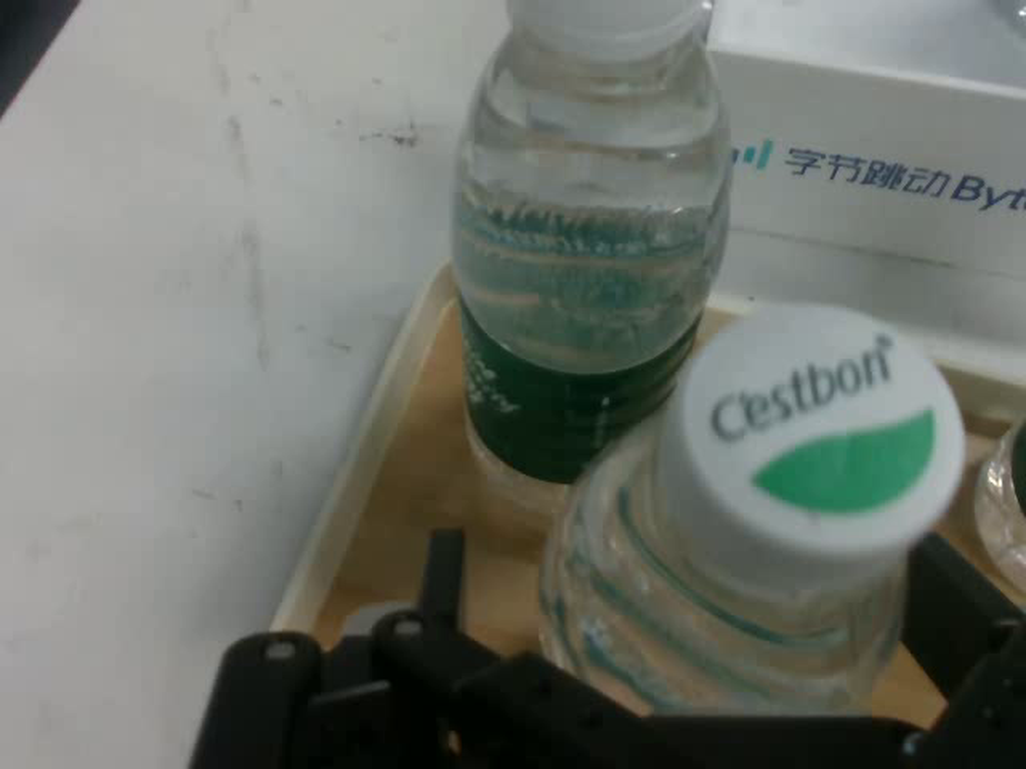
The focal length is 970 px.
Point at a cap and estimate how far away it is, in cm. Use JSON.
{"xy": [813, 439], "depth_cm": 10.8}
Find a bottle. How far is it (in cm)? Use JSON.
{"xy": [728, 553], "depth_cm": 11.2}
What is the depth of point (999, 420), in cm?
30.4
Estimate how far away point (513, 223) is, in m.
0.186
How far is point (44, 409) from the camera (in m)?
0.315
